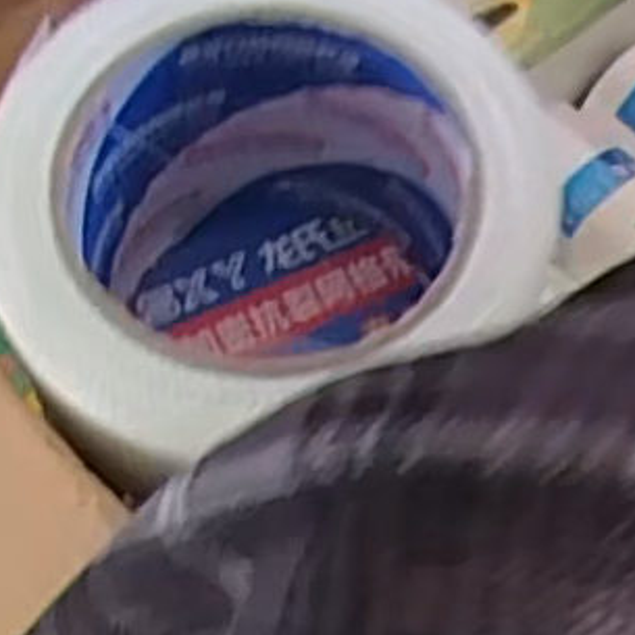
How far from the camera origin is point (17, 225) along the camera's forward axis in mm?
262

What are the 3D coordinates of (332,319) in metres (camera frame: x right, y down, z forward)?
(0.004, 0.001, 0.348)

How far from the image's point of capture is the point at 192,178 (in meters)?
0.337

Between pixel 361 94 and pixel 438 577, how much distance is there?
0.646ft

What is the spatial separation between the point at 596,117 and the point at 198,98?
35.0cm

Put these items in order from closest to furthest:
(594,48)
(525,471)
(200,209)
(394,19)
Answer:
(525,471), (394,19), (200,209), (594,48)

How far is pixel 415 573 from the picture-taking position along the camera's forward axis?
5.12 inches

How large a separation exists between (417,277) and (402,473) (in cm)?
21.7

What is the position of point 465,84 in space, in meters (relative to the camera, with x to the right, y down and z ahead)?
(0.032, -0.050, 0.283)

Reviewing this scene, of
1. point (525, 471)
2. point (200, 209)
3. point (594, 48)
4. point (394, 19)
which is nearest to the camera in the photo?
point (525, 471)

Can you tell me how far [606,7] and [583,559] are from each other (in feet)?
1.833

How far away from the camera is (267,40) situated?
0.298m

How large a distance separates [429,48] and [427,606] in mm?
181

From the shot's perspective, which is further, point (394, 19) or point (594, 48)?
point (594, 48)

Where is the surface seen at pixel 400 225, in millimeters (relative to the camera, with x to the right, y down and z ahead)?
(22, -24, 346)

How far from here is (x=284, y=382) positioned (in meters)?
0.252

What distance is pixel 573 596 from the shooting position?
116mm

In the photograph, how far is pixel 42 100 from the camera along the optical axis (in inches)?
11.00

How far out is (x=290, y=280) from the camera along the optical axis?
0.351 metres

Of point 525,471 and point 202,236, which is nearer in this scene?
point 525,471

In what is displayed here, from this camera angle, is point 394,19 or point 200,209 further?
point 200,209

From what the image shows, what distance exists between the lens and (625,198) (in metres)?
0.522
